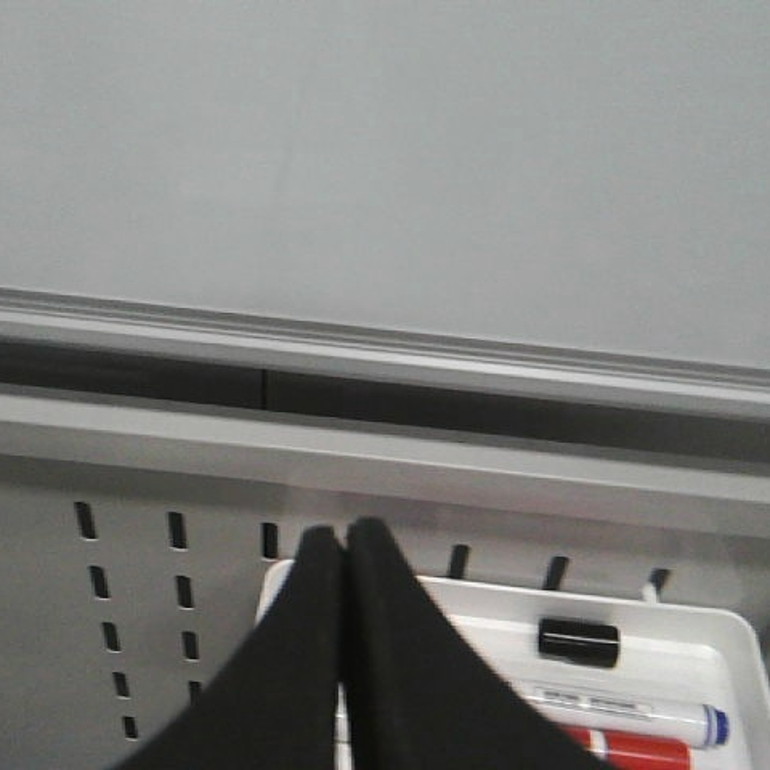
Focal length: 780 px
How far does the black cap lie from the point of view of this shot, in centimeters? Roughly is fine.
Approx. 33 centimeters.

